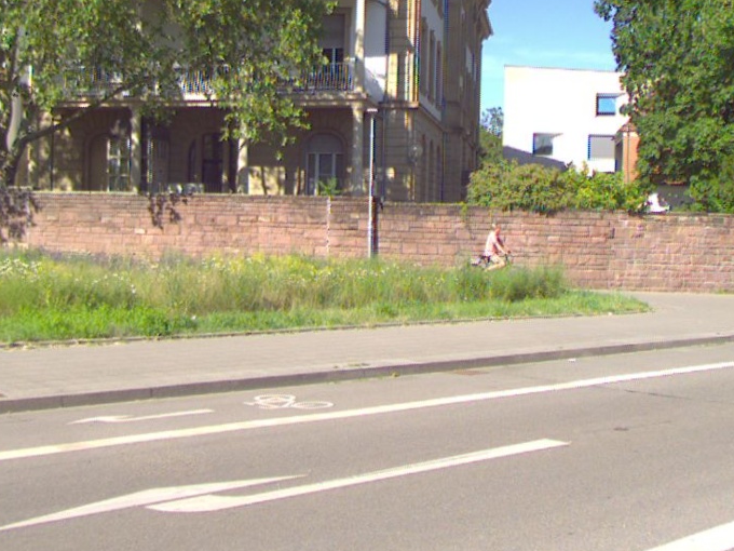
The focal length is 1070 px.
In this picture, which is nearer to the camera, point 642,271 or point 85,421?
point 85,421

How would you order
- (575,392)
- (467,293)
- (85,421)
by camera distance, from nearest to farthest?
(85,421) → (575,392) → (467,293)

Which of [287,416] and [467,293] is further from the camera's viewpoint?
[467,293]

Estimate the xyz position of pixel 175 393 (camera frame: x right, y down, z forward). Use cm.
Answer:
(-193, 114, 1063)

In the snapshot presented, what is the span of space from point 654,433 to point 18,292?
8952 mm

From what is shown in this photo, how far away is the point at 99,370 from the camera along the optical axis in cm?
1101

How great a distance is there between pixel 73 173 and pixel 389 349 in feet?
111

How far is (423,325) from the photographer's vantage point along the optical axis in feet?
55.9

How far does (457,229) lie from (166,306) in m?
16.8

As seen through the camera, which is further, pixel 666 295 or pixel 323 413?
pixel 666 295

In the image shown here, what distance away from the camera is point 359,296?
19.2 meters

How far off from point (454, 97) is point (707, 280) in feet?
76.7

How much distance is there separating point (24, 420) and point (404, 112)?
34.6m

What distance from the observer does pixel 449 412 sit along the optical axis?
9.87m

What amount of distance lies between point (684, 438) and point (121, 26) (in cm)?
2942

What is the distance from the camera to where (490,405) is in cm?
1041

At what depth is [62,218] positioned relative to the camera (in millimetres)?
31238

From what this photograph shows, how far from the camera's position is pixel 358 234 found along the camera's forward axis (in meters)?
30.2

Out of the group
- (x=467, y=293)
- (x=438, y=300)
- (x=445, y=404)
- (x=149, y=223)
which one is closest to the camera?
(x=445, y=404)

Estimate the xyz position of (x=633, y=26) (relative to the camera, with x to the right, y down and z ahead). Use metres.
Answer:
(9.69, -8.84, 40.30)

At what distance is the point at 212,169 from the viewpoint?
47.8m

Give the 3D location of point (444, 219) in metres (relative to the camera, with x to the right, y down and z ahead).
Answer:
(2.10, -1.52, 30.28)

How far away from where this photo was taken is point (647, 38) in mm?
40650
